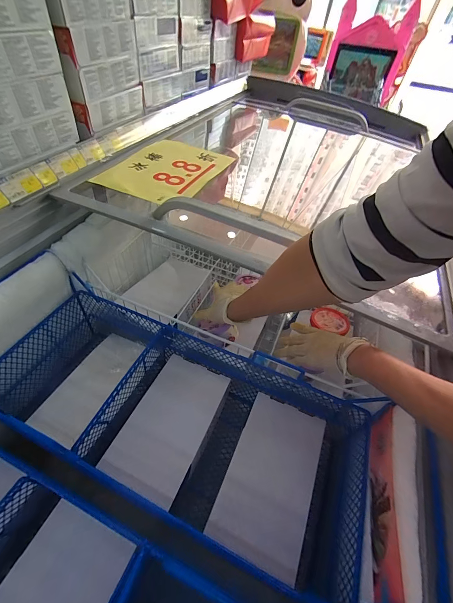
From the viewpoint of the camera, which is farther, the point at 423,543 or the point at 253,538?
the point at 253,538

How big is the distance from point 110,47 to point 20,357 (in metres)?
0.663

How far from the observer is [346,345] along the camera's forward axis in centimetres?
44.7

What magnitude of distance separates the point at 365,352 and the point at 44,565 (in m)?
0.534

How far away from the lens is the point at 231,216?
450mm

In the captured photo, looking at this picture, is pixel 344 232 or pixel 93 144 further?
pixel 93 144

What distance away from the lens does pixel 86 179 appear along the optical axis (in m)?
0.560

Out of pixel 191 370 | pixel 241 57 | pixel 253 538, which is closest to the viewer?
pixel 253 538

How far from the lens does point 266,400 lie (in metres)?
0.554

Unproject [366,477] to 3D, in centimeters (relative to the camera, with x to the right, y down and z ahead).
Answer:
(19.6, 25.0, 39.3)

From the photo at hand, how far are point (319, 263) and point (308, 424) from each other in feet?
1.212

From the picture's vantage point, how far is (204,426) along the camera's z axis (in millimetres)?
514

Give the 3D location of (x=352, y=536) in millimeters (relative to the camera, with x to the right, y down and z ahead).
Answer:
(167, 314, 367)

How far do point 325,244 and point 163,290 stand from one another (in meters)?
0.530

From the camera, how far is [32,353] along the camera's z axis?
20.68 inches

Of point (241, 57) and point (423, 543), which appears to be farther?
point (241, 57)

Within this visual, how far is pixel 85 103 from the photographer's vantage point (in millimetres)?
595

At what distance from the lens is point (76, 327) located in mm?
616

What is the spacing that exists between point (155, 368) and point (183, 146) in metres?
0.569

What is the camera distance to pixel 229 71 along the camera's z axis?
3.773 feet

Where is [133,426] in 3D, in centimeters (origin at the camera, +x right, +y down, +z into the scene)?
(-16.8, 23.0, 48.9)

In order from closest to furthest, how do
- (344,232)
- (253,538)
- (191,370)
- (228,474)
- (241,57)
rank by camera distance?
(344,232) < (253,538) < (228,474) < (191,370) < (241,57)

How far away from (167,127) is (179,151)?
0.471 feet
